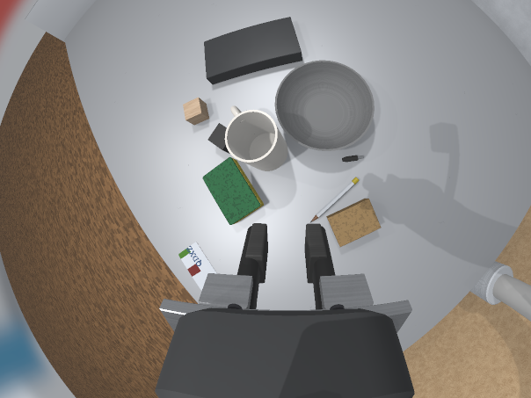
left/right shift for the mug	5.4 centimetres left
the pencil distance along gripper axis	21.9 centimetres
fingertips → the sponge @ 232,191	25.5 centimetres
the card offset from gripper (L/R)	16.9 centimetres left
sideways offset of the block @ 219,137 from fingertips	11.3 centimetres left
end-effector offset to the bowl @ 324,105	6.6 centimetres right, then 4.6 centimetres up, then 30.0 centimetres forward
